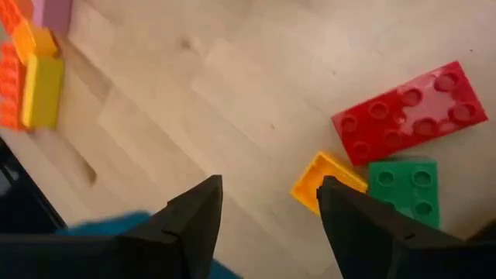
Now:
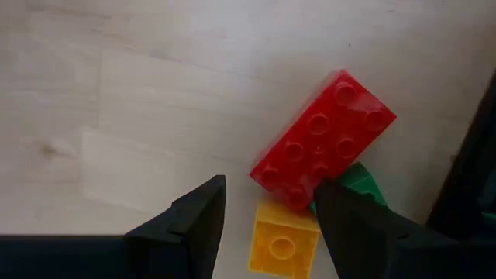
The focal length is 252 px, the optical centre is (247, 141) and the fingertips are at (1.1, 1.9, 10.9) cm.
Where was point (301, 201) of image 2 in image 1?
[363, 153]
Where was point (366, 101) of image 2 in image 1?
[465, 92]
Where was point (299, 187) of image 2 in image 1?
[368, 141]
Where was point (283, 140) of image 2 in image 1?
[374, 99]
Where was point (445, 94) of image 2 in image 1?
out of view
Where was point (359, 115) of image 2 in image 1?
[453, 101]
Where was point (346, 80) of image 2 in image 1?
[455, 68]
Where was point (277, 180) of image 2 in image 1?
[352, 129]
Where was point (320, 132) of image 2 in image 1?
[410, 103]
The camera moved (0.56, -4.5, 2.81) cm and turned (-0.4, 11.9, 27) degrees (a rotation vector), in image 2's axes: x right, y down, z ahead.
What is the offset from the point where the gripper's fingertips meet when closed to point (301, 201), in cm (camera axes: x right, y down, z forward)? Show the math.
Same point in image 1: (363, 153)
Lens distortion: small
Corrected for the turn = (363, 153) rotated by (0.4, -11.9, -27) degrees = (299, 112)
Shift in y = 112 − 201 = -89 px
Pixels from centre = 112 − 141 = -29 px
Depth = (focal length × move down − pixels from centre × move ahead) / shift = (252 × (-4.5) − (-29) × 2.81) / (-89) = (-1134 − (-81.49)) / (-89) = -1052.51 / (-89) = 11.8 cm
Right of the camera = (x − centre x) × depth / focal length = (301 − 247) × 11.8 / 252 = 2.5 cm
Down from the camera = (y − centre y) × depth / focal length = (201 − 141) × 11.8 / 252 = 2.8 cm
Offset = (right, down, depth) − fingertips = (2.5, 2.8, 11.8) − (1.1, 1.9, 10.9) = (1.4, 0.9, 0.9) cm
Would the fingertips close on that exact spot? maybe
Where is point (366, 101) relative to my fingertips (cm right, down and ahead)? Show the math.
Same point in image 1: (465, 92)
Lens distortion: small
Corrected for the turn = (465, 92) rotated by (0.4, -11.9, -27) degrees = (350, 25)
Shift in y = 25 − 101 = -76 px
Pixels from centre = 25 − 141 = -116 px
Depth = (focal length × move down − pixels from centre × move ahead) / shift = (252 × (-4.5) − (-116) × 2.81) / (-76) = (-1134 − (-325.96)) / (-76) = -808.04 / (-76) = 10.6 cm
Right of the camera = (x − centre x) × depth / focal length = (366 − 247) × 10.6 / 252 = 5.0 cm
Down from the camera = (y − centre y) × depth / focal length = (101 − 141) × 10.6 / 252 = -1.7 cm
Offset = (right, down, depth) − fingertips = (5.0, -1.7, 10.6) − (1.1, 1.9, 10.9) = (3.9, -3.6, -0.3) cm
Would the fingertips close on that exact spot? no
